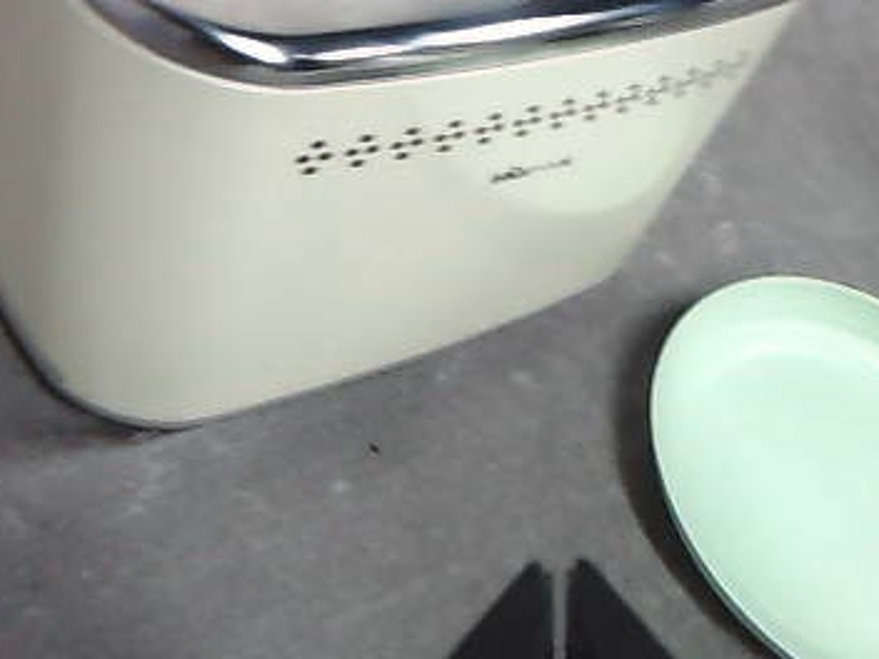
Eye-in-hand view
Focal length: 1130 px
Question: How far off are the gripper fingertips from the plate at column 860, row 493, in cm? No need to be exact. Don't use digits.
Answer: Thirty-nine centimetres

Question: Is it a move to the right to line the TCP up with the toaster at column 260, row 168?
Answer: No

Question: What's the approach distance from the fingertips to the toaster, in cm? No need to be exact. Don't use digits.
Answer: Seventeen centimetres

